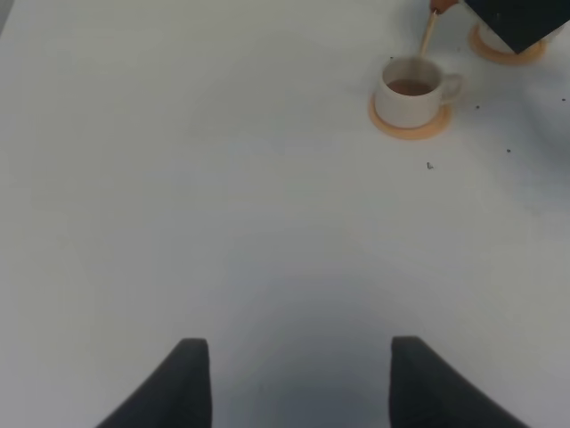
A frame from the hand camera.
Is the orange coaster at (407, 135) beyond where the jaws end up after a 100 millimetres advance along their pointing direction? yep
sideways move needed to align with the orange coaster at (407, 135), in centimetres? 7.8 centimetres right, more or less.
